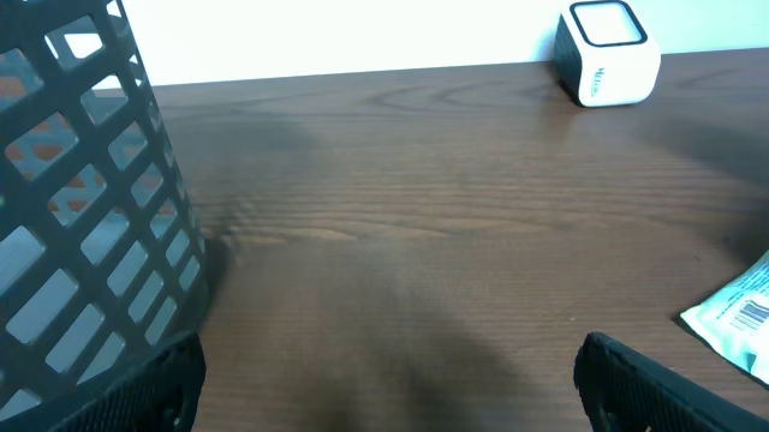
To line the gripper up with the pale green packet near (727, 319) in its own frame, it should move 20 cm to the right and 8 cm down.
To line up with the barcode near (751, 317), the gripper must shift right.
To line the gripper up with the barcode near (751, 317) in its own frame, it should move 21 cm to the right and 8 cm down.
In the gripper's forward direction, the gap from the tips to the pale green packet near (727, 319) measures 11 cm.
